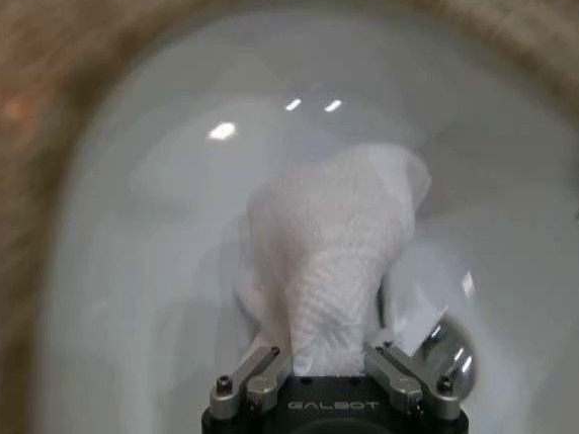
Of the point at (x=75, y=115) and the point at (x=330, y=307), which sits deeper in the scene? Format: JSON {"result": "point at (x=75, y=115)"}
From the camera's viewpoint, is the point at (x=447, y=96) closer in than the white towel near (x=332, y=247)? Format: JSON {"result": false}
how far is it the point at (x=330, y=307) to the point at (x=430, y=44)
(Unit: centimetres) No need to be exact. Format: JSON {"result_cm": 19}
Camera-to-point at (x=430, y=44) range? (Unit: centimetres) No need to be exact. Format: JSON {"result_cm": 25}
